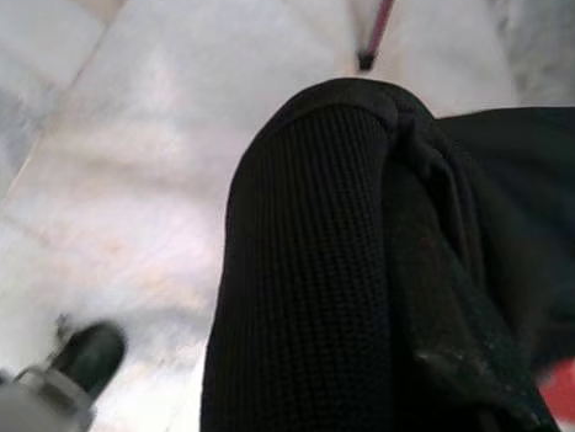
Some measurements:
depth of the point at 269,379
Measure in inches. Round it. approx. 2 in
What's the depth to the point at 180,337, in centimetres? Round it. approx. 65 cm
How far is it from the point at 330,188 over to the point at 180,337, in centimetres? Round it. approx. 62 cm
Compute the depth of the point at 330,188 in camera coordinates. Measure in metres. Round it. approx. 0.07 m
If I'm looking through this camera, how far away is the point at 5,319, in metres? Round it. approx. 0.59 m
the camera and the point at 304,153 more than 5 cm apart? yes
